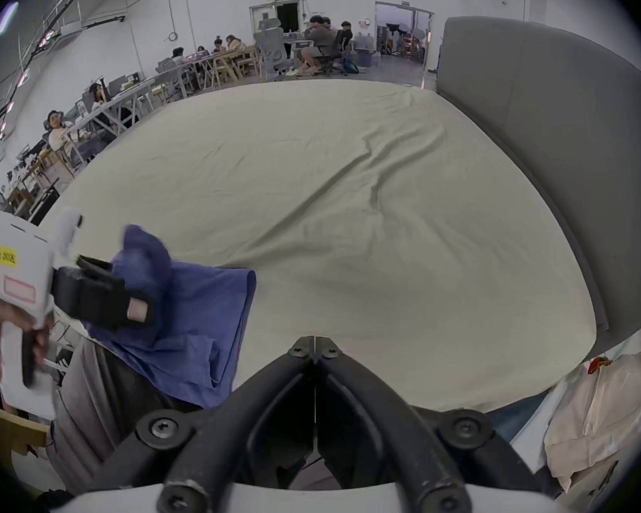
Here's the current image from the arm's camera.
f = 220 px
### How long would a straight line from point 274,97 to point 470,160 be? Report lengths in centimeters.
They're about 82.6cm apart.

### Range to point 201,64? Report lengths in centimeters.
The camera is 293.2cm from point 201,64.

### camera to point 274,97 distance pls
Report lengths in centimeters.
Its depth is about 78.5cm.

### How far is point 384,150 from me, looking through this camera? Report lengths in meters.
Somewhere near 0.468m.

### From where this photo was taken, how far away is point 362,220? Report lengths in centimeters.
33.9cm or so.

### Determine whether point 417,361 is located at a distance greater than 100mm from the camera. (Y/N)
Y

